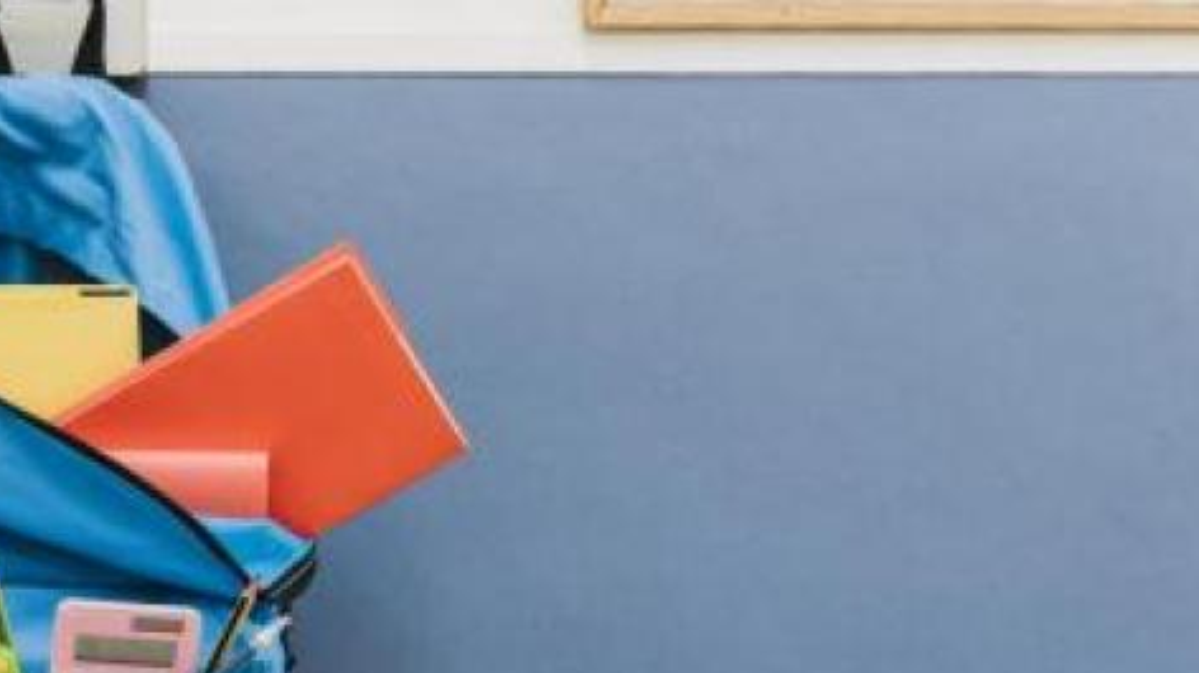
Let me know the depth of the orange folder located at column 283, row 402. No need to be exact. Say it as you would aloud.

one hundred seventeen centimetres

How far does the camera sit from the pink calculator? No need to be exact. Say it as you would aloud.

one hundred thirteen centimetres

